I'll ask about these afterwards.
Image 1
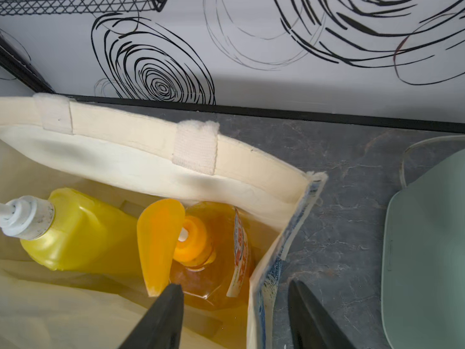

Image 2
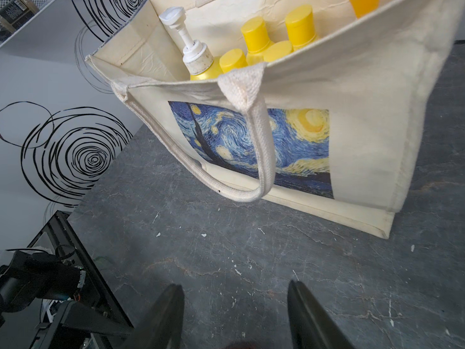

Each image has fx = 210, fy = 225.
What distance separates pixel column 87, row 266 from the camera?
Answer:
19.9 inches
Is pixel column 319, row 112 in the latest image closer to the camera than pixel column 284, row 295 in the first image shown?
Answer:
Yes
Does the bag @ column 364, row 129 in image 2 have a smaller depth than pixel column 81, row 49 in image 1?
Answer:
Yes
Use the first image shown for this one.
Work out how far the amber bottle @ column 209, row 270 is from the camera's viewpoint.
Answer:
7.1 inches
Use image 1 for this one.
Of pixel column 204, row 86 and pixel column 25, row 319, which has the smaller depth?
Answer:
Pixel column 25, row 319
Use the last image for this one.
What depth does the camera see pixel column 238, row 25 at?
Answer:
10.6 inches
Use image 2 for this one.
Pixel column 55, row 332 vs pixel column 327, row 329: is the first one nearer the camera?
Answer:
No
